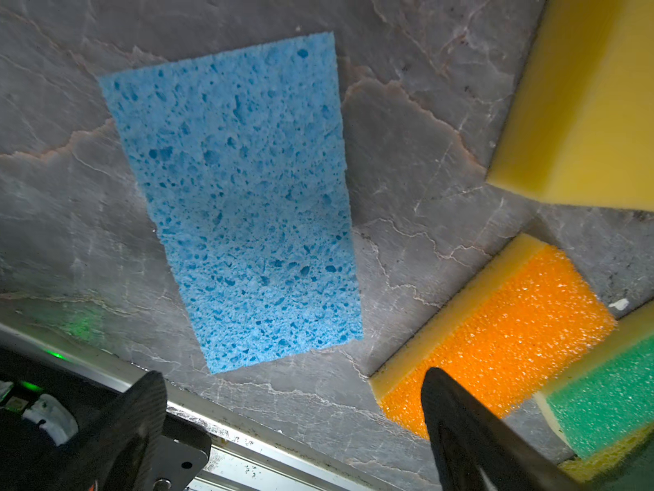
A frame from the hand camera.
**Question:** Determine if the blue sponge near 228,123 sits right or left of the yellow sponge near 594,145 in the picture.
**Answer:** Left.

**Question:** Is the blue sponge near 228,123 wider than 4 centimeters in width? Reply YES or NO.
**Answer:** YES.

